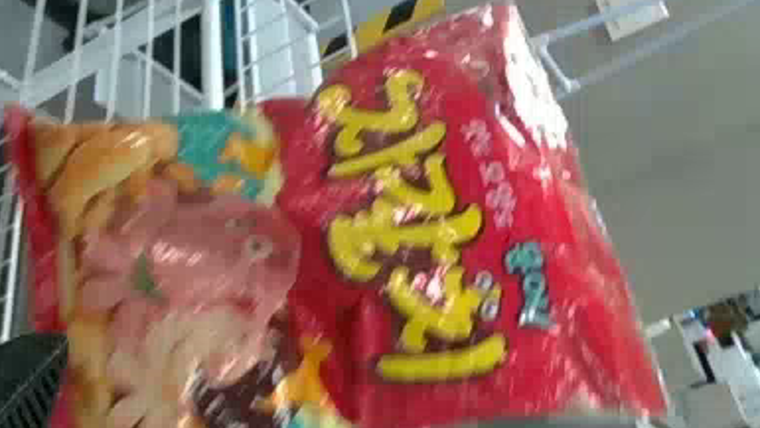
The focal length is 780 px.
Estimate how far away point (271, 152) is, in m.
0.301
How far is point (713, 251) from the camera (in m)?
1.710
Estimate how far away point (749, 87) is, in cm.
136.6
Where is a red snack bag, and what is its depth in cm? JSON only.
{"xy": [460, 281], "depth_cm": 26.6}
